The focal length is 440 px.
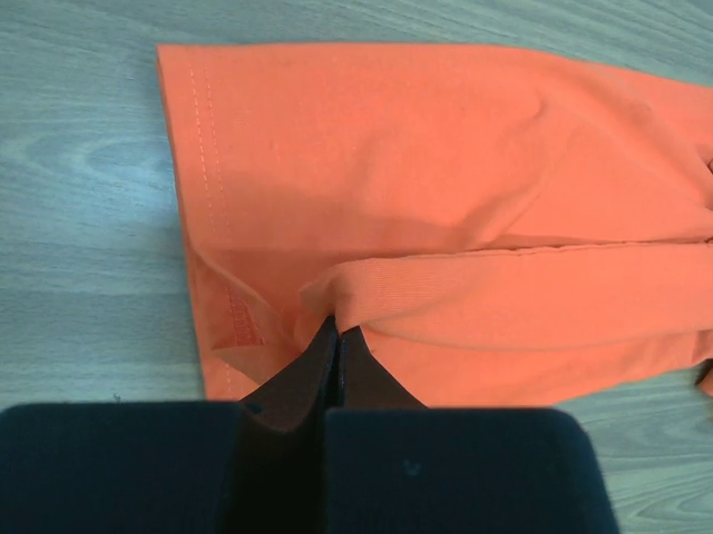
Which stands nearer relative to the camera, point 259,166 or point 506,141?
point 259,166

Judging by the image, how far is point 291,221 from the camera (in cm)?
21.1

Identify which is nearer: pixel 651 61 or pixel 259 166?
pixel 259 166

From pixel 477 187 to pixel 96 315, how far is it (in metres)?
0.200

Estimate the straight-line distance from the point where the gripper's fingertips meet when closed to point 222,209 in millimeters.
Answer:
88

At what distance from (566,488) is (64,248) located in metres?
0.208

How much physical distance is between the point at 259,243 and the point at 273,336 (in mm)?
45

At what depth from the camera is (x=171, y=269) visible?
0.198 metres

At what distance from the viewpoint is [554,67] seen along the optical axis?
24.7cm

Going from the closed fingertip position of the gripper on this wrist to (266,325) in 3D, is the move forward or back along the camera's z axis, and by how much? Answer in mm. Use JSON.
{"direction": "forward", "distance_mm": 54}

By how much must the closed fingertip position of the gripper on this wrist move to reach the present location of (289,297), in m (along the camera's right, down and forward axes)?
(-0.029, -0.004, 0.063)

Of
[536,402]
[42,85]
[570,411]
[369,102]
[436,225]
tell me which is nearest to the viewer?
[42,85]

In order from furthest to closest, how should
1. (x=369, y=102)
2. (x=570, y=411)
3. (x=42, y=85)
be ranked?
(x=570, y=411) → (x=369, y=102) → (x=42, y=85)

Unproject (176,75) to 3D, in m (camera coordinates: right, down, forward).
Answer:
(-0.079, -0.086, 0.187)

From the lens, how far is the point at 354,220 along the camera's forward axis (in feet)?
0.725

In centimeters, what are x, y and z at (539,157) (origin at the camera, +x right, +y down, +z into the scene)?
(10.4, -6.7, 25.2)

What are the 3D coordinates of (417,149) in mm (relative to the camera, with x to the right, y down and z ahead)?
(30, -65, 228)

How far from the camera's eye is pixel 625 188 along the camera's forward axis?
278mm

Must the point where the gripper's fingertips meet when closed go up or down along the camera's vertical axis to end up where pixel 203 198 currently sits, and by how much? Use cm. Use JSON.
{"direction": "up", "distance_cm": 5.0}

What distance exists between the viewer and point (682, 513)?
0.351 m

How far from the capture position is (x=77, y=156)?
18.0 cm

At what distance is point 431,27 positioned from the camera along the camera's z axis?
0.753 ft

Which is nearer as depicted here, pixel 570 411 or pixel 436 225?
pixel 436 225

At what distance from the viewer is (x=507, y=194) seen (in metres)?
0.248

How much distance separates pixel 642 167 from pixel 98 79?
1.016ft

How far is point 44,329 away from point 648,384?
37.9cm

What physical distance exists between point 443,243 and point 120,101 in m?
0.168
